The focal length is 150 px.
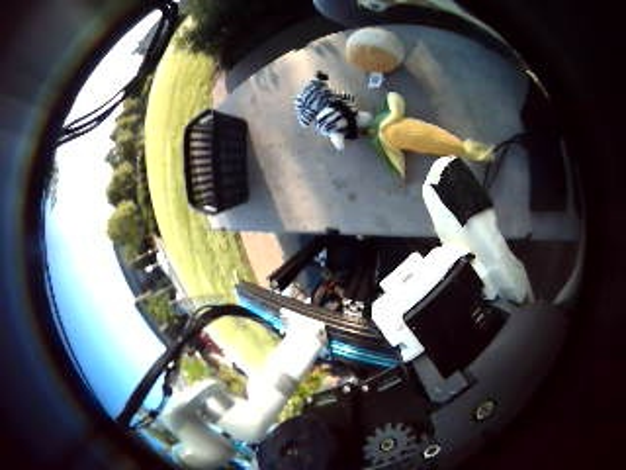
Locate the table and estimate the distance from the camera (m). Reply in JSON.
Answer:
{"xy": [294, 187], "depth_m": 0.435}

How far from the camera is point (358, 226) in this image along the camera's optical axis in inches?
15.47

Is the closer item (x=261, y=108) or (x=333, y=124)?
(x=333, y=124)

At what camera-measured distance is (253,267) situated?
1766 mm

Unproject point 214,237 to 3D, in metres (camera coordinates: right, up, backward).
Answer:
(-1.521, -0.101, -2.048)

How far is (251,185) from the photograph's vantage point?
517mm

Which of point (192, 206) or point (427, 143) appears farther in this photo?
point (192, 206)

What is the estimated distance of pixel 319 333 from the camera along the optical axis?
0.315 m

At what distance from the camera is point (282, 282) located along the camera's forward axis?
1.418 feet

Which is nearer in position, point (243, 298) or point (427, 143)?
point (427, 143)

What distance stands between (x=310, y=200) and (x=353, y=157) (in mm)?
171

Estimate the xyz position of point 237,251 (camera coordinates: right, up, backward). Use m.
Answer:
(-0.955, -0.259, -1.776)

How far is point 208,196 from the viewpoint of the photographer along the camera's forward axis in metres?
0.607

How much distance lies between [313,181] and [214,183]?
0.305 metres

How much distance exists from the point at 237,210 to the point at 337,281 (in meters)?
0.518

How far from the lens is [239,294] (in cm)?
48.5

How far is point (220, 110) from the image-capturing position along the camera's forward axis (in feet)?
1.544

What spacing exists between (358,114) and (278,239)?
1.193 metres
